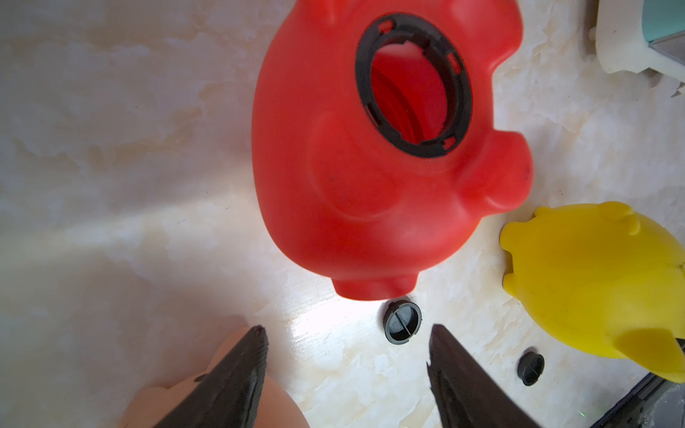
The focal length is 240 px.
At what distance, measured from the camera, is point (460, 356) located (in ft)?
0.253

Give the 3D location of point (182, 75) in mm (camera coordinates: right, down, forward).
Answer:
(-88, -65, 129)

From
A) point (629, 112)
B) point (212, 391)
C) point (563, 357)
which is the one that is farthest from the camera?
point (563, 357)

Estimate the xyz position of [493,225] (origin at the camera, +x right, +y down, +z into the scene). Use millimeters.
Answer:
(143, 19, 232)

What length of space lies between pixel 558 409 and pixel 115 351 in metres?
0.504

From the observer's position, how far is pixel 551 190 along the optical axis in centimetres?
25.6

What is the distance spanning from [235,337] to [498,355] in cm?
27.4

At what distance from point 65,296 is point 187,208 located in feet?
0.231

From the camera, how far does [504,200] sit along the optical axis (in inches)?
2.82

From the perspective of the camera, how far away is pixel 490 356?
0.854 ft

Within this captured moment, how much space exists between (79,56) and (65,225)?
7.8 centimetres

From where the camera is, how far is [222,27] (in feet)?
0.433

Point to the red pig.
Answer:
(352, 203)

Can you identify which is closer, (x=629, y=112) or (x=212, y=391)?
(x=212, y=391)

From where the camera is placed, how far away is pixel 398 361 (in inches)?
8.41

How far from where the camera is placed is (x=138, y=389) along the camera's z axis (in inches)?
5.62

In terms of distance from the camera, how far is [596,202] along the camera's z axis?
29.1 centimetres

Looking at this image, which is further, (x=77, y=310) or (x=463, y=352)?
(x=77, y=310)
